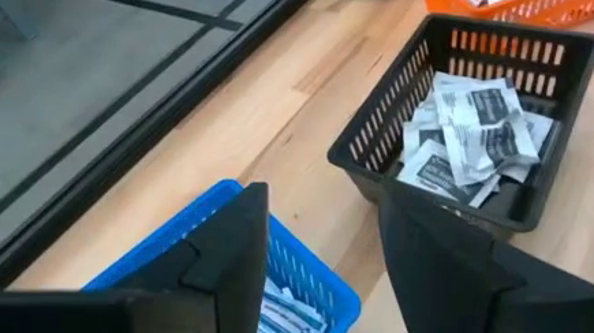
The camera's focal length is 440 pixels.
> You're looking through the wrist camera. How would you move to aim straight at the blue basket at (299, 272)? In cm, please.
0.3 cm left / 8.8 cm down
> Please tell me the depth of the blue basket at (299, 272) as seen from the camera. In cm, please.
approx. 22.0 cm
> Where does the thin white packet at (426, 172) sit, left or right, with respect to the gripper?
right
> In the direction the gripper is pointing, how far off is the narrow white packet at (538, 123)? In cm, please.
approx. 18.3 cm
